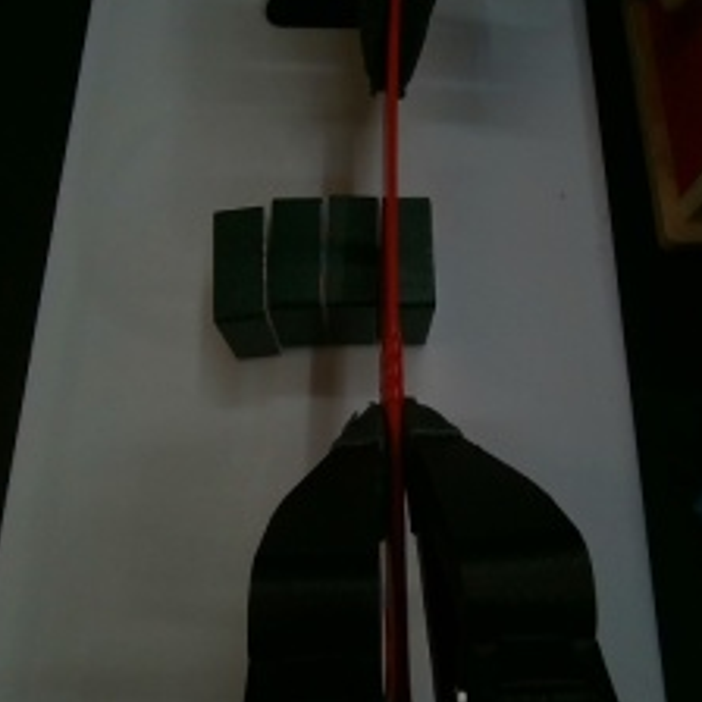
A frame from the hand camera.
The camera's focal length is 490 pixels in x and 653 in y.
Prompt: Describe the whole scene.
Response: A dark gripper holds a thin red strip over a row of dark green blocks standing side by side. They rest on a pale, flat surface with dark areas on both sides. The lighting is dim, and part of a reddish object with a tan edge shows at the upper right.

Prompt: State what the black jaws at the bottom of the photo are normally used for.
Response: Gripping and holding objects.

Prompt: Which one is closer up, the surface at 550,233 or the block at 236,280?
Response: The closer one is the block at 236,280.

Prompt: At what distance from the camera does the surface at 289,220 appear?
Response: Estimated at 7.8 inches.

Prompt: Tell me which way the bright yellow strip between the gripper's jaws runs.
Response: It's red, not yellow, and runs lengthwise.

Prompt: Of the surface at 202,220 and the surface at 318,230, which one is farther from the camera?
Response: The surface at 202,220, it's more distant.

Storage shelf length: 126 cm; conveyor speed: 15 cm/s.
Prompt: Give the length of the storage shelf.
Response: The storage shelf is 126 cm long.

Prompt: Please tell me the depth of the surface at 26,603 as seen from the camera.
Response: 8.0 inches.

